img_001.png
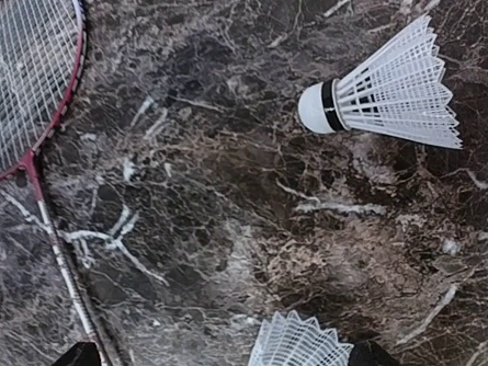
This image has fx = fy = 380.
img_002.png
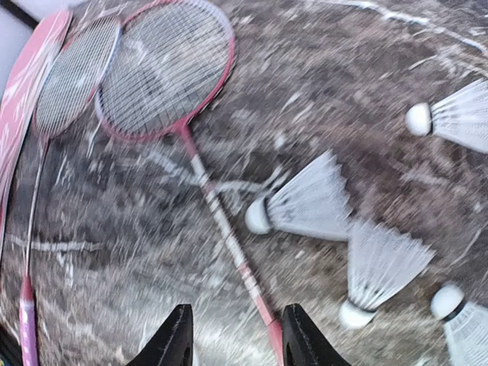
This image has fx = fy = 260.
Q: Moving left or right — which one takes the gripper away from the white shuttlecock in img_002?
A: left
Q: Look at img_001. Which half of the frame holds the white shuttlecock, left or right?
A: right
